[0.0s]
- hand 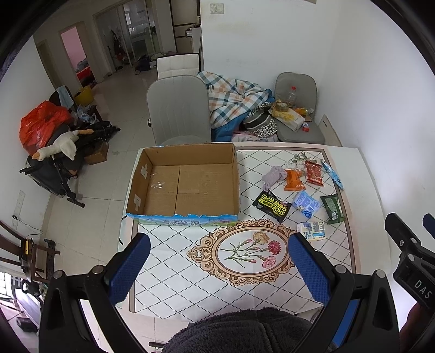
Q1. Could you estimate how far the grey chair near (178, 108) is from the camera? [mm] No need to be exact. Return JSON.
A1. {"answer_mm": 916}

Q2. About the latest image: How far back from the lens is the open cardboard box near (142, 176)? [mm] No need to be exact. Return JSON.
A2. {"answer_mm": 541}

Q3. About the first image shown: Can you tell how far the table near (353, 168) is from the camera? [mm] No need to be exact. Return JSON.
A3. {"answer_mm": 624}

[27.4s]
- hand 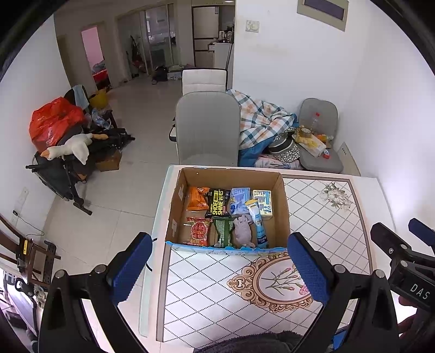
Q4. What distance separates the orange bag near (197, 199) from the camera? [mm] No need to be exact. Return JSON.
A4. {"answer_mm": 531}

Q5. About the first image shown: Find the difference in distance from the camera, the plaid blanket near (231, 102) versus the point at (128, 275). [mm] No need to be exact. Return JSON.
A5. {"answer_mm": 986}

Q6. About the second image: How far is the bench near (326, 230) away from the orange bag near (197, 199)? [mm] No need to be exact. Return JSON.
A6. {"answer_mm": 489}

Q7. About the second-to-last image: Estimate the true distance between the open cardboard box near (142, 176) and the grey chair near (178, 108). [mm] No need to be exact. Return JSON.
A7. {"answer_mm": 573}

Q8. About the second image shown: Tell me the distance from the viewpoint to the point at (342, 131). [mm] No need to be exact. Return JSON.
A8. {"answer_mm": 1085}

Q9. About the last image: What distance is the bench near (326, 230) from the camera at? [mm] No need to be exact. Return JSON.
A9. {"answer_mm": 513}

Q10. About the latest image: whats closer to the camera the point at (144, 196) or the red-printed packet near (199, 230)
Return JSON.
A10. {"answer": "red-printed packet near (199, 230)"}

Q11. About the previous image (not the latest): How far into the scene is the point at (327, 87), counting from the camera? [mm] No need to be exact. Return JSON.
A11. {"answer_mm": 939}

